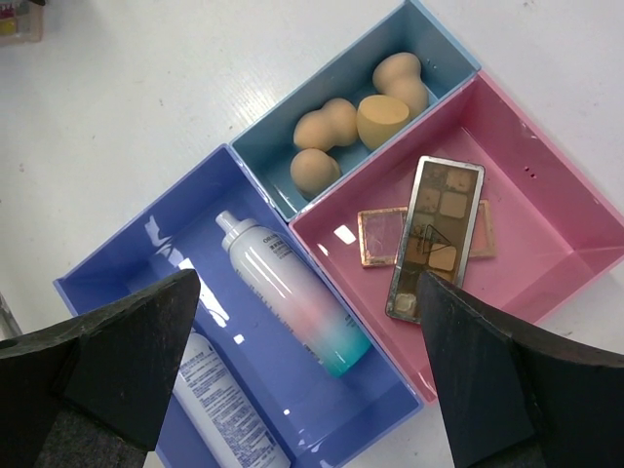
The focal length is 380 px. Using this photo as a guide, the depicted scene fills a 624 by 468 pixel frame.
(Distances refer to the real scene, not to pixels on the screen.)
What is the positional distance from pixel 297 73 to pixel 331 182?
0.124 meters

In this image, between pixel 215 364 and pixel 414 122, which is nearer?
pixel 414 122

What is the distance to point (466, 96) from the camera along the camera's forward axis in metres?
0.271

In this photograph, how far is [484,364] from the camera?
89mm

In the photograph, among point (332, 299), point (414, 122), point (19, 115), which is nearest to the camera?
point (414, 122)

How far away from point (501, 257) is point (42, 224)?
0.425 meters

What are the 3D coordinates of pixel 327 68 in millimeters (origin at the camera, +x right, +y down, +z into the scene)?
(5, -116, 272)

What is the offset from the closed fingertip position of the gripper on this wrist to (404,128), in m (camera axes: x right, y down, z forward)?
(0.062, -0.089, 0.110)

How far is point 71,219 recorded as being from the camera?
0.369 m

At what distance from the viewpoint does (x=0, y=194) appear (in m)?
0.383

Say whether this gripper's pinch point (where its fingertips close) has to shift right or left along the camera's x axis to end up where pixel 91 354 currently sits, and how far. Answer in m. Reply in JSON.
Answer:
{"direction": "left", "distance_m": 0.044}

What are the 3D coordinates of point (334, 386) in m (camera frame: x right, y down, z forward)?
(0.012, 0.128, 0.314)

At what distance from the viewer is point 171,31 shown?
37.3 centimetres

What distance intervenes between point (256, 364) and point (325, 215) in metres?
0.140

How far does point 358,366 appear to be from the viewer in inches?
12.30

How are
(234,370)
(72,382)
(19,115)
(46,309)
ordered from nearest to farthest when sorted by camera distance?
(72,382) < (234,370) < (46,309) < (19,115)

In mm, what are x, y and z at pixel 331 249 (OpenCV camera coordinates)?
(10, 15, 325)

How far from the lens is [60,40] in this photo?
39.0 centimetres

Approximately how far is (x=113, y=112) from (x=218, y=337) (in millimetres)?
243

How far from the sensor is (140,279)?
34.7cm

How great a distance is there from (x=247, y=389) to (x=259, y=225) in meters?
0.140

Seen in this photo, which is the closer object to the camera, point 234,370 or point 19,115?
point 234,370

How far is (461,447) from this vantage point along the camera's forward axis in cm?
10.3

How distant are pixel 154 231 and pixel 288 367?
6.24 inches

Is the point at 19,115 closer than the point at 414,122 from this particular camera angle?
No

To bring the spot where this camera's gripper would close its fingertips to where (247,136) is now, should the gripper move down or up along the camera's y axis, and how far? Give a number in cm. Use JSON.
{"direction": "up", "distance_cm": 8.8}

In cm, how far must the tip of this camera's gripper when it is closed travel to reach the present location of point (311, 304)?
13.6
